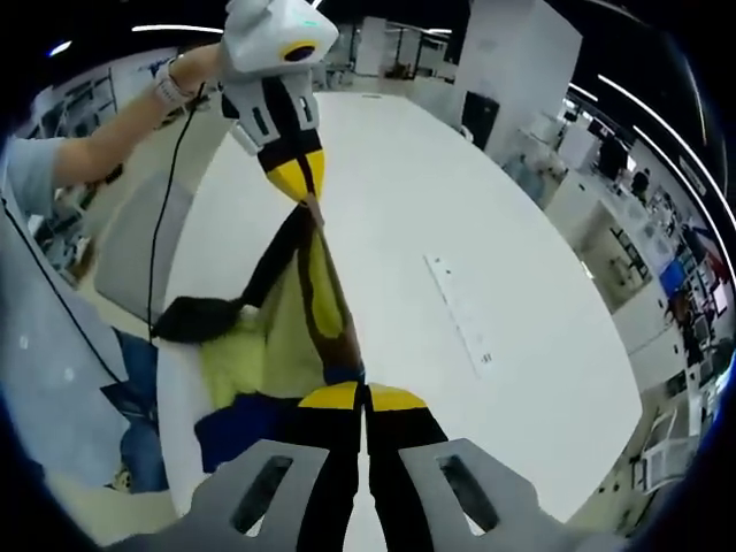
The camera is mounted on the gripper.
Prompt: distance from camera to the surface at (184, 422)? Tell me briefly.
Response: 262 millimeters.

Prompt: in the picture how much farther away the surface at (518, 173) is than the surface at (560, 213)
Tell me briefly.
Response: That's about 443 millimeters.

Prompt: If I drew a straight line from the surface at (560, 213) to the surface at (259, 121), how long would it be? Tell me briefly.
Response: Straight line: 2349 millimeters.

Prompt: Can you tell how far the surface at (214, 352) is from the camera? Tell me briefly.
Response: About 335 millimeters from the camera.

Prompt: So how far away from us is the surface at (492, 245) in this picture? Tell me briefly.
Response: It's roughly 569 millimeters from the lens.

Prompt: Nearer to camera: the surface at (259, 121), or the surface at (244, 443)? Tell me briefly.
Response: Looks like the surface at (259, 121).

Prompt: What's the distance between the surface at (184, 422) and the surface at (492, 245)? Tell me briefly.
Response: Just about 770 millimeters.

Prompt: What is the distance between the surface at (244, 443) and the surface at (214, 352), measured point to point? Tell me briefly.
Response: 159 millimeters

